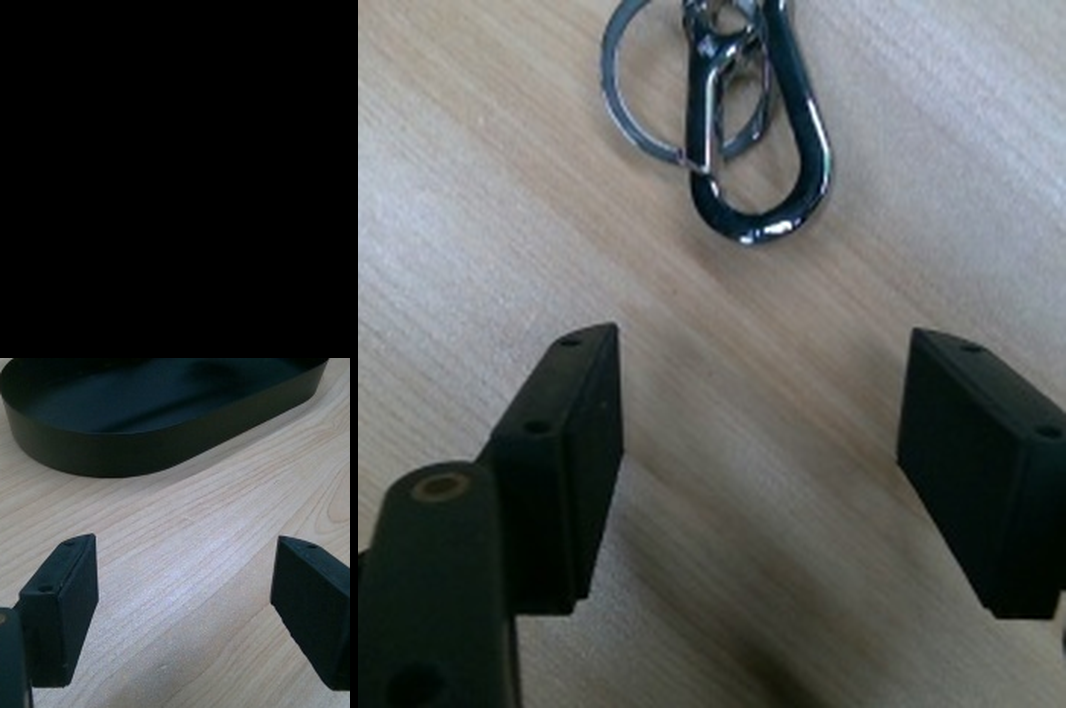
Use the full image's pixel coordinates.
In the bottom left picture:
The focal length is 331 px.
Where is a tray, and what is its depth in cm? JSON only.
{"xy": [121, 449], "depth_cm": 19.2}
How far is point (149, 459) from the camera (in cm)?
20.2
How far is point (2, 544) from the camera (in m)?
0.168
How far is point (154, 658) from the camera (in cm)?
13.2
